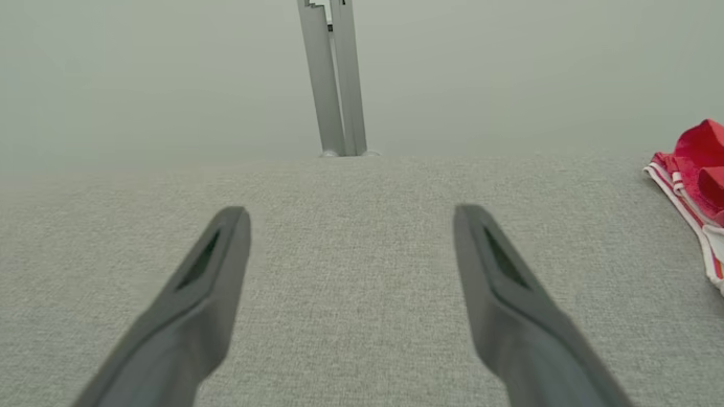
- How far away from the viewer does point (273, 6) sit?
A) 145.7 cm
B) 283.7 cm
C) 552.2 cm
D) 74.9 cm
- D) 74.9 cm
- What's the range from the camera to point (281, 78)?
A) 145.1 cm
B) 80.4 cm
- B) 80.4 cm
- Looking at this photo, what's the depth of point (508, 312)?
A) 16.0 cm
B) 8.3 cm
C) 2.2 cm
D) 4.3 cm
- B) 8.3 cm
- Is point (172, 20) at less than 100 cm from the camera?
A) Yes
B) No
- A) Yes
- Point (489, 234) or point (278, 366), farther from camera?
A) point (489, 234)
B) point (278, 366)
- B) point (278, 366)
